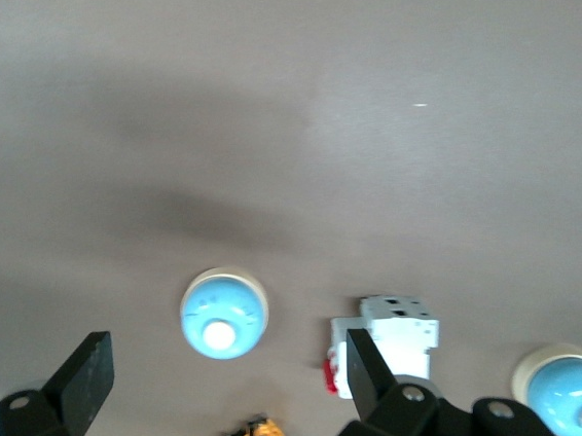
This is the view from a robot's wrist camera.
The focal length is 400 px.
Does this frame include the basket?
No.
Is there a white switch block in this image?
Yes.
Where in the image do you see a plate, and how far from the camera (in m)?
This photo doesn't show any plate.
